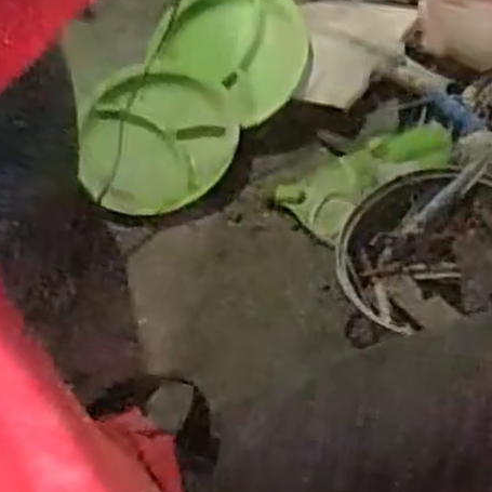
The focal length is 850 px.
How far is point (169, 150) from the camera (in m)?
1.186
